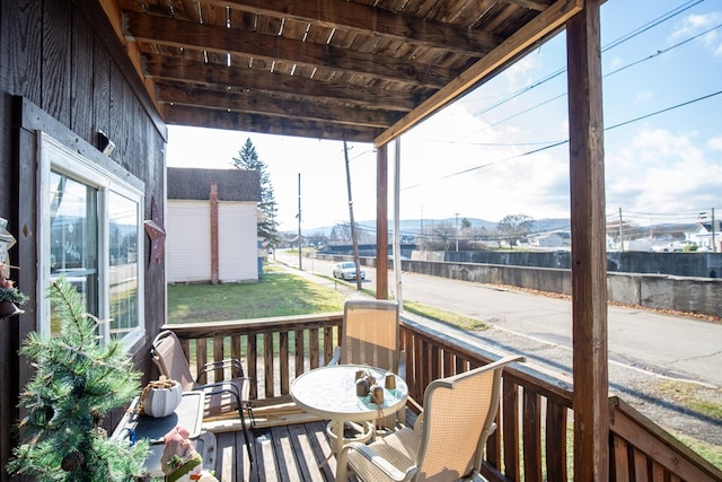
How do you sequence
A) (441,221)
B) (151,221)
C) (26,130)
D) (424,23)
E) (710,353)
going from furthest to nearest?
(441,221), (710,353), (151,221), (424,23), (26,130)

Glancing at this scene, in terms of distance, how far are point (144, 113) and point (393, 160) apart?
14.3 ft

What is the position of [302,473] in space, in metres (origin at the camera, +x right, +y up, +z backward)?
(-0.39, -1.54, -2.37)

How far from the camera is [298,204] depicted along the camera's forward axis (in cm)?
2572

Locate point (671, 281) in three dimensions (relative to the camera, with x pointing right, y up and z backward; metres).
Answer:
(7.54, -0.99, -8.66)

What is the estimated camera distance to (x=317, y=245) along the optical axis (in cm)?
5372

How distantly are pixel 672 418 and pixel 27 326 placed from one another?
5025 millimetres

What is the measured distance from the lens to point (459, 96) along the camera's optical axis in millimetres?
2822

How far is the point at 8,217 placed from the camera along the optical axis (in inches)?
41.9

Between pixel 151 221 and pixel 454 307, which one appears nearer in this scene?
pixel 151 221

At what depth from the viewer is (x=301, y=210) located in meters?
26.2

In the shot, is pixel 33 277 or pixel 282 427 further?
pixel 282 427

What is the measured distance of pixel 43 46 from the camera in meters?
1.27

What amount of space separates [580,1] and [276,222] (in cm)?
2957

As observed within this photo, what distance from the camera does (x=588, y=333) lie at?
63.7 inches

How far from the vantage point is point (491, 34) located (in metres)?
2.30

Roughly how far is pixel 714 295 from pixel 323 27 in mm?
10095

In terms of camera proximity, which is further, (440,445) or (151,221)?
(151,221)

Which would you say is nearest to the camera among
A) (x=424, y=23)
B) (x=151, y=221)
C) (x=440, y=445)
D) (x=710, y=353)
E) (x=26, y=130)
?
(x=26, y=130)

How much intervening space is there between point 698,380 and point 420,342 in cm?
415

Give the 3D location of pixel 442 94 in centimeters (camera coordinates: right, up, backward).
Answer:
(66, 118, -288)

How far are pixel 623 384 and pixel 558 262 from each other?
13069 mm

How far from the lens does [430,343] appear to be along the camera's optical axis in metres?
2.90
